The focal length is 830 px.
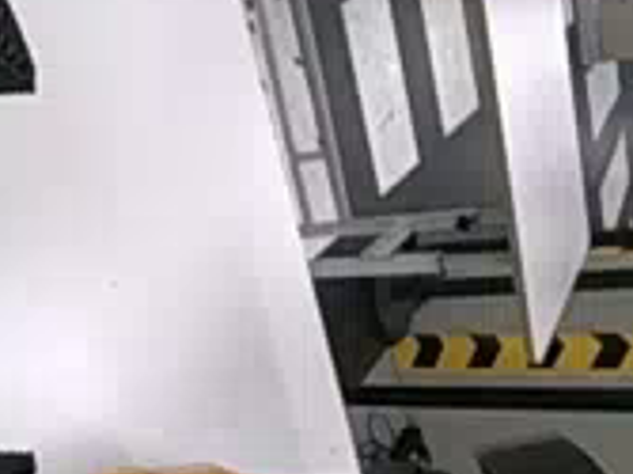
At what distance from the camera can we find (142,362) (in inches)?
17.92

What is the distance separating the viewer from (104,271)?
43.4 cm

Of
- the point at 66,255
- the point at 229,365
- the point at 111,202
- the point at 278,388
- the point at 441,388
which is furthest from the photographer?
the point at 441,388

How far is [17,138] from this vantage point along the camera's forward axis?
0.388m

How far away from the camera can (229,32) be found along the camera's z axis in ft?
1.824

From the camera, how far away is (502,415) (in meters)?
2.648

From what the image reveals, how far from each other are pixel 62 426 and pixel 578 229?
56.45 inches

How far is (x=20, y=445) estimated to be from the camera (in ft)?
1.229

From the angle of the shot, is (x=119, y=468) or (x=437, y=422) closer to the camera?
(x=119, y=468)

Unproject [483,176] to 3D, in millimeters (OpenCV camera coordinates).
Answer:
(747, -270, 3710)

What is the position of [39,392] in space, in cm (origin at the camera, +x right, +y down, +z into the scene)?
(-13.2, 7.4, 38.8)

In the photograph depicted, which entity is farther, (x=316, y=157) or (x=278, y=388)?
(x=316, y=157)

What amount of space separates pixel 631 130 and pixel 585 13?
282.9 centimetres

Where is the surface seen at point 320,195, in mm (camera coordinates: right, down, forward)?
(9, -97, 1959)

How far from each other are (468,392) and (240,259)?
129.5cm

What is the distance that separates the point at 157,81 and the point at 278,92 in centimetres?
160.6

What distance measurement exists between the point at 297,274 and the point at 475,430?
2.239m

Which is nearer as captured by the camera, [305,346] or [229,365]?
[229,365]

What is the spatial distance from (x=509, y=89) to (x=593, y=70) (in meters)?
5.884

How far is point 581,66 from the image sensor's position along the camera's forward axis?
609.4cm

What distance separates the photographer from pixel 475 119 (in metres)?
3.673

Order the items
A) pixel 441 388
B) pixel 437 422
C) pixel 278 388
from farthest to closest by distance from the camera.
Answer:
pixel 437 422, pixel 441 388, pixel 278 388

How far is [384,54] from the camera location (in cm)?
276.9
